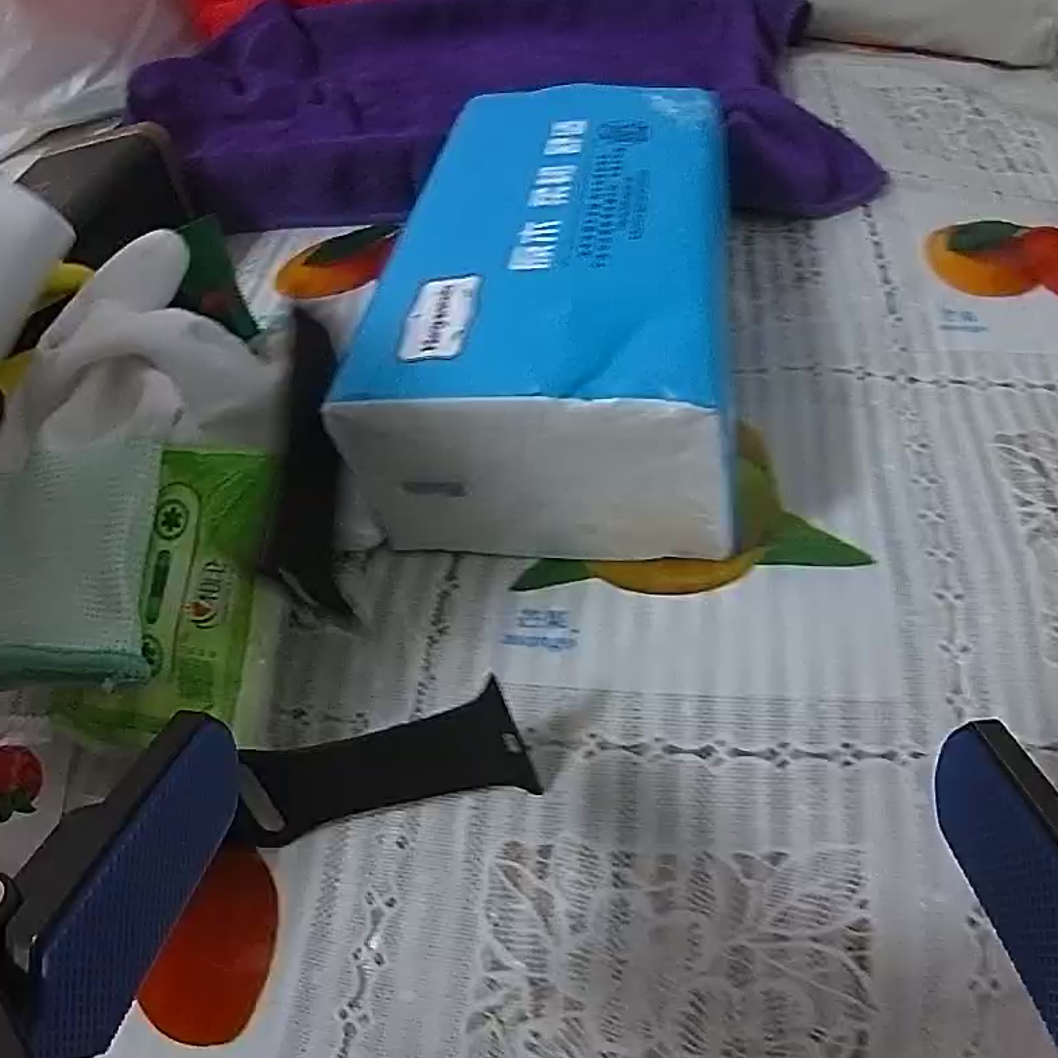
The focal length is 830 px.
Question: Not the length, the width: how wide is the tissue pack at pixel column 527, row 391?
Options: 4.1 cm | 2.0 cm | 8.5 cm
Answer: 8.5 cm

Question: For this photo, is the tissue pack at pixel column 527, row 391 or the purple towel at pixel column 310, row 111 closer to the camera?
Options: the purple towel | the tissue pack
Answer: the tissue pack

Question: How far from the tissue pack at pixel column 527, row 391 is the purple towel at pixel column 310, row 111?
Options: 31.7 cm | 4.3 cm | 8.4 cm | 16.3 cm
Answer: 31.7 cm

